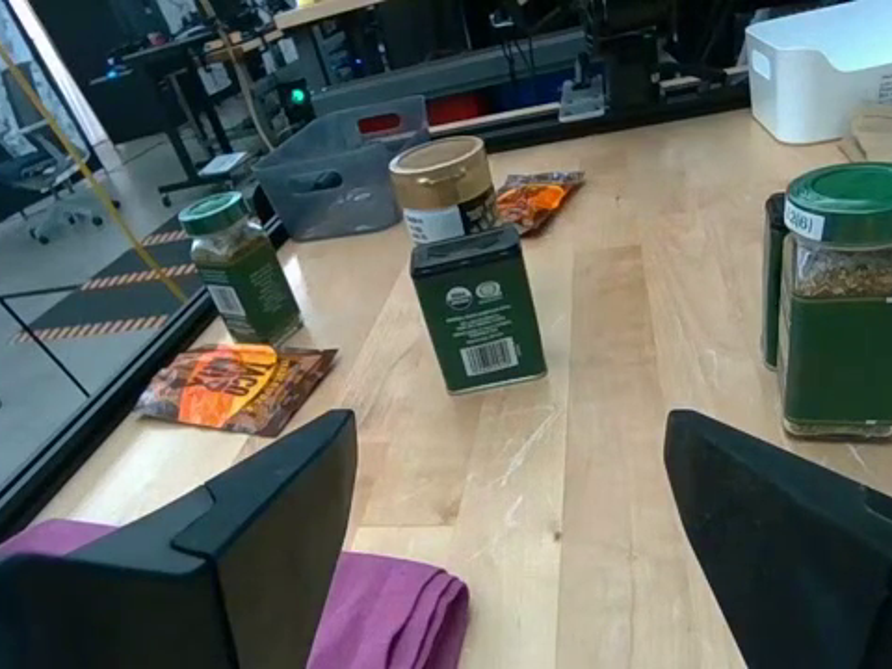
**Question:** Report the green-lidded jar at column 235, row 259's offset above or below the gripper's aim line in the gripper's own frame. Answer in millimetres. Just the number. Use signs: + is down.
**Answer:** 32

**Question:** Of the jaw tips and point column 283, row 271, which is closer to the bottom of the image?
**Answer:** the jaw tips

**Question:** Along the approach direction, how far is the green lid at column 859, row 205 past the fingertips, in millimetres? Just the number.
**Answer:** 109

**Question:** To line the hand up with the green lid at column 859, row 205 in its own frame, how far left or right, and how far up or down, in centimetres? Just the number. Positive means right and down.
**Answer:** 12.7, -2.9

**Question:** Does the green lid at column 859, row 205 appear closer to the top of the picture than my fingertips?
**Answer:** yes

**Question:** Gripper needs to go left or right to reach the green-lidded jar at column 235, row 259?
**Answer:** left

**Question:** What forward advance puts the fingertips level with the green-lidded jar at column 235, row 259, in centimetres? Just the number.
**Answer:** 30.4

